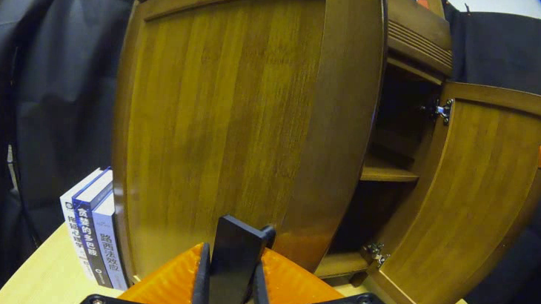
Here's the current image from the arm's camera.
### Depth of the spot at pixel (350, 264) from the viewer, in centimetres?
I'd say 48.7 centimetres.

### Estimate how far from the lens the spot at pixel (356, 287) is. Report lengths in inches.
20.0 inches.

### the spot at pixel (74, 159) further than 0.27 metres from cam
Yes

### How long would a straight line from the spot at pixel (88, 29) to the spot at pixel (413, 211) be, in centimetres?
approx 92.0 centimetres

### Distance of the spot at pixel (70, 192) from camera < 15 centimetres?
No

